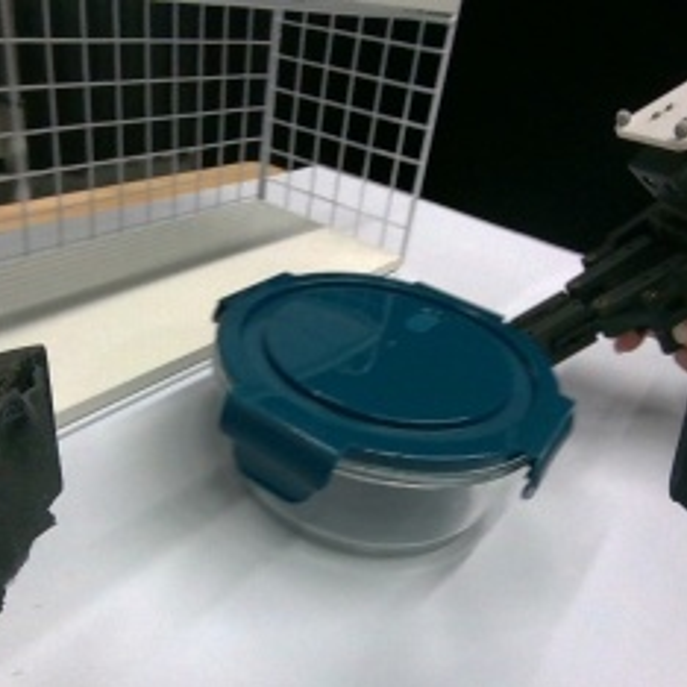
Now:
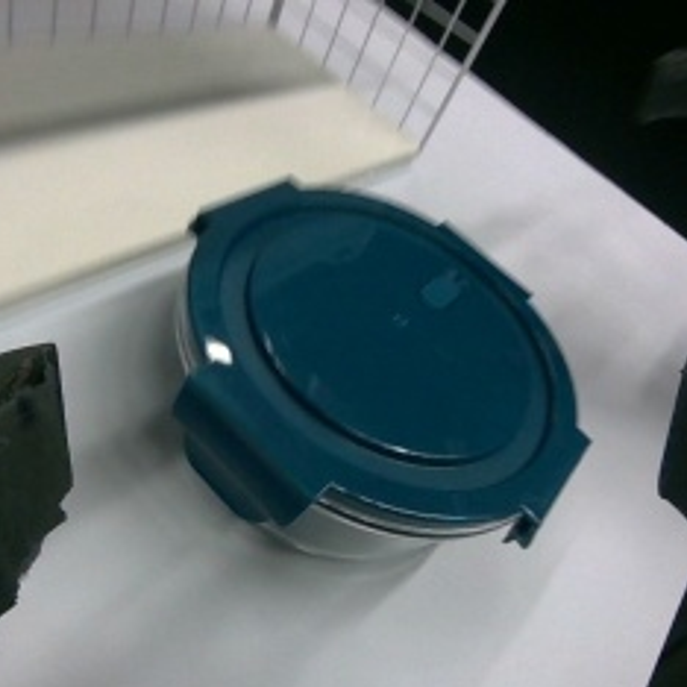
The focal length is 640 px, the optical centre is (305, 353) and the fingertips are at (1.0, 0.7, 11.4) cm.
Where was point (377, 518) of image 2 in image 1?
[400, 471]
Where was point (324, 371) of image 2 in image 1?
[335, 379]
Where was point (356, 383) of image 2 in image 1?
[363, 384]
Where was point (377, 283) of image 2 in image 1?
[367, 323]
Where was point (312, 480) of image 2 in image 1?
[337, 443]
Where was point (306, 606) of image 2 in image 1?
[370, 596]
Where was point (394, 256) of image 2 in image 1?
[378, 306]
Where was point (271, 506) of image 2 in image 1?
[309, 473]
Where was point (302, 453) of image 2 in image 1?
[324, 429]
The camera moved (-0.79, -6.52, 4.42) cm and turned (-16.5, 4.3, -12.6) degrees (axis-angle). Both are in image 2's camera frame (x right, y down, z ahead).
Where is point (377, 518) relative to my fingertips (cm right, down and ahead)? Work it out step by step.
Match in image 1: (400, 471)
Lens distortion: small
Corrected for the turn = (400, 471) rotated by (16.5, -4.3, 12.6) degrees = (343, 299)
Shift in y = 299 - 518 = -219 px
Pixels from centre = 299 - 353 = -54 px
Depth = (focal length * move down - pixels from centre * move ahead) / shift = (640 * (-6.52) - (-54) * 4.42) / (-219) = (-4172.8 - (-238.68)) / (-219) = -3934.12 / (-219) = 18.0 cm
Right of the camera = (x - centre x) * depth / focal length = (377 - 305) * 18.0 / 640 = 2.0 cm
Down from the camera = (y - centre y) * depth / focal length = (518 - 353) * 18.0 / 640 = 4.6 cm
Offset = (right, down, depth) - fingertips = (2.0, 4.6, 18.0) - (1.0, 0.7, 11.4) = (1.0, 3.9, 6.6) cm
Between the fingers? no
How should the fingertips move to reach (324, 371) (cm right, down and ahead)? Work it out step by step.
Match in image 1: (335, 379)
Lens distortion: small
Corrected for the turn = (335, 379) rotated by (16.5, -4.3, 12.6) degrees = (301, 194)
Shift in y = 194 - 371 = -177 px
Pixels from centre = 194 - 353 = -159 px
Depth = (focal length * move down - pixels from centre * move ahead) / shift = (640 * (-6.52) - (-159) * 4.42) / (-177) = (-4172.8 - (-702.78)) / (-177) = -3470.02 / (-177) = 19.6 cm
Right of the camera = (x - centre x) * depth / focal length = (324 - 305) * 19.6 / 640 = 0.6 cm
Down from the camera = (y - centre y) * depth / focal length = (371 - 353) * 19.6 / 640 = 0.6 cm
Offset = (right, down, depth) - fingertips = (0.6, 0.6, 19.6) - (1.0, 0.7, 11.4) = (-0.4, -0.1, 8.2) cm
Between the fingers? no
